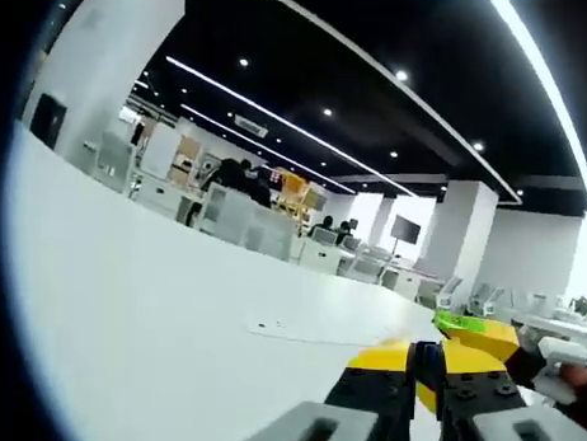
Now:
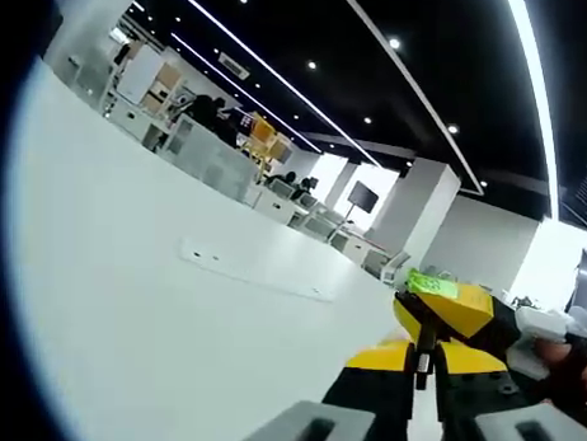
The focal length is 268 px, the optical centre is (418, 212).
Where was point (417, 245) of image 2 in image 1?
[467, 267]
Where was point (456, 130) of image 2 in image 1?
[482, 146]
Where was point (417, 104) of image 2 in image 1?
[438, 129]
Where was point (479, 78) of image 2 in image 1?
[491, 90]
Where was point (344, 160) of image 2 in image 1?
[380, 196]
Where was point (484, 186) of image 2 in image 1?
[521, 194]
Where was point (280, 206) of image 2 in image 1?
[325, 254]
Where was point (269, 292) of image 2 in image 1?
[333, 347]
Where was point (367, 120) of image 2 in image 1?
[393, 153]
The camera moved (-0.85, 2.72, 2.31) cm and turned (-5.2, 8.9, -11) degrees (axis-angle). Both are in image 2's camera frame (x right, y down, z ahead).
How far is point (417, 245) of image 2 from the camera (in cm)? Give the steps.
Match in image 1: (467, 267)
Lens distortion: small
Corrected for the turn = (467, 267) rotated by (5.2, -8.9, 11) degrees = (416, 246)
Shift in x = 416 − 417 = -1 px, too small to triangulate
Depth ≈ 457.6 cm
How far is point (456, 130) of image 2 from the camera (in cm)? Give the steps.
Match in image 1: (482, 146)
Lens distortion: small
Corrected for the turn = (482, 146) rotated by (5.2, -8.9, 11) degrees = (454, 131)
Shift in x = 454 − 456 = -2 px, too small to triangulate
Depth ≈ 386.3 cm
